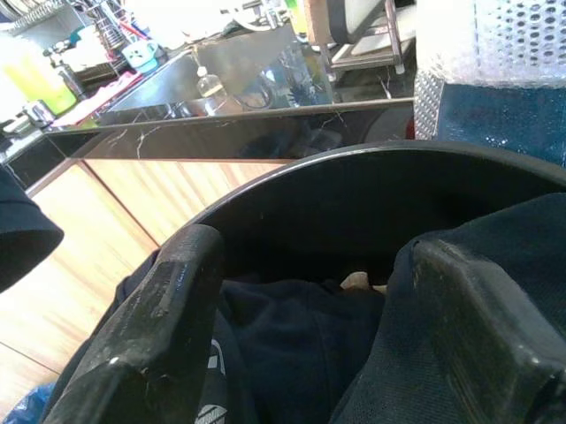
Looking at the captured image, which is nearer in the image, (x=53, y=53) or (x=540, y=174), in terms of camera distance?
(x=540, y=174)

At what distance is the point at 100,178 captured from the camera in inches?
45.63

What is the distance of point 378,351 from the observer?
132mm

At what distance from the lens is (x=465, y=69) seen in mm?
292

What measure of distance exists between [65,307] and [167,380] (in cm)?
122.6

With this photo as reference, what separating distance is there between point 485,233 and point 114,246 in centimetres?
119.5

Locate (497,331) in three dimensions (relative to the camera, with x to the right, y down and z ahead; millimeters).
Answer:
(38, 21, 64)

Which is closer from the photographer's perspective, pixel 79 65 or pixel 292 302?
pixel 292 302

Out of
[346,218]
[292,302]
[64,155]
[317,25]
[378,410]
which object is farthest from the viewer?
[64,155]

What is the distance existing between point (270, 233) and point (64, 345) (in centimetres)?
109.9

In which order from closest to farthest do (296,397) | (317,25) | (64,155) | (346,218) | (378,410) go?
1. (378,410)
2. (296,397)
3. (346,218)
4. (317,25)
5. (64,155)

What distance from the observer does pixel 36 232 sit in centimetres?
26.8

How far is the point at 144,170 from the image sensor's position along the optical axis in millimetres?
1002

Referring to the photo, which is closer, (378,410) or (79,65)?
(378,410)

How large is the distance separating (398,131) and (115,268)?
1.016 metres

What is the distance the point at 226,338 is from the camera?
17.7 centimetres

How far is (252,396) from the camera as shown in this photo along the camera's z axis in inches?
6.59

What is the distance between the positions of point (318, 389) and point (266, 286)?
0.083m

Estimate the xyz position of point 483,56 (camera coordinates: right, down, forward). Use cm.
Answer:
(14.8, -11.5, 27.2)

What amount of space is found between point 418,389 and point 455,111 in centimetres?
30.9

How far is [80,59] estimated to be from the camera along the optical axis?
1.425 metres

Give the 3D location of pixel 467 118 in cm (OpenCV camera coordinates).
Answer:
(17.1, -8.6, 34.0)

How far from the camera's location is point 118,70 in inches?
52.97
